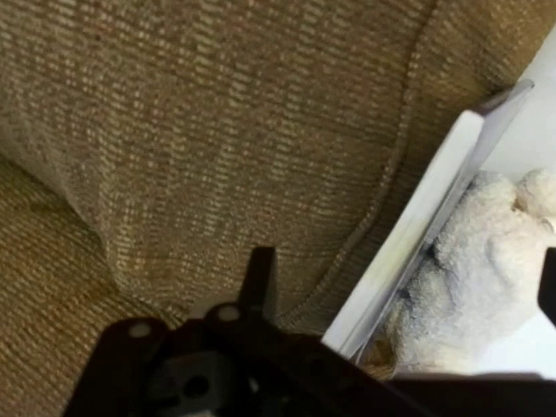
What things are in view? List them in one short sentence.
There is brown woven upholstery, a thin flat item with a pale edge, a fluffy whitish plush object, and black gripper parts.
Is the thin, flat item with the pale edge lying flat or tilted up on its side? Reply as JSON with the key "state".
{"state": "tilted up on its side"}
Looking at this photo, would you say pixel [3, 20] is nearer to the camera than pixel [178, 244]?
yes
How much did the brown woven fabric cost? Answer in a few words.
Can't tell from the photo.
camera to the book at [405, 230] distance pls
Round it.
about 18 centimeters
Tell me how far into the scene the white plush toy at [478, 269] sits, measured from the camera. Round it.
about 29 centimeters
